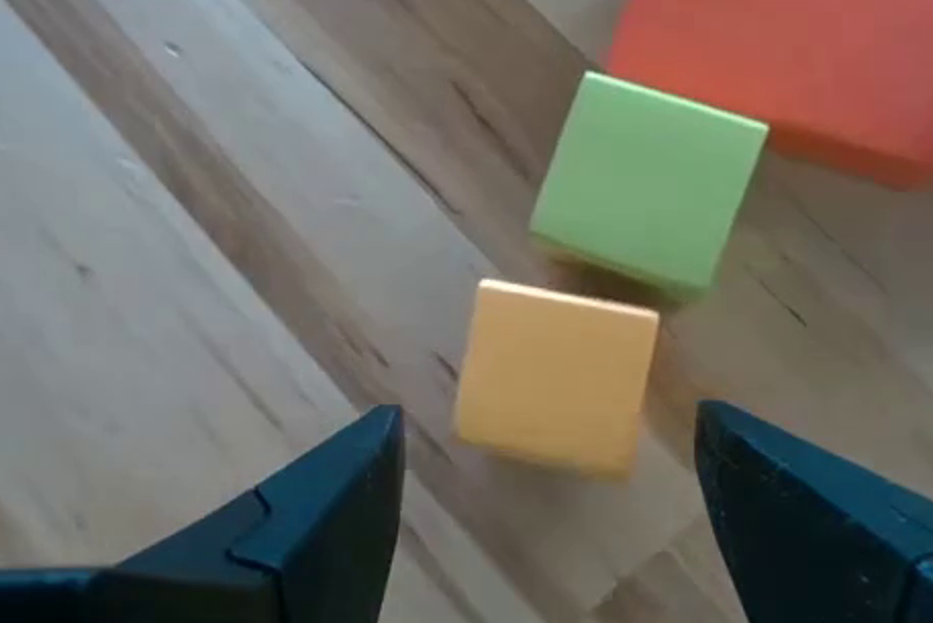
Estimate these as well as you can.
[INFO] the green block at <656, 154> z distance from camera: 0.107 meters
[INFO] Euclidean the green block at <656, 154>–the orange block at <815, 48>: 0.037 meters
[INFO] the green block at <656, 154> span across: 0.030 meters
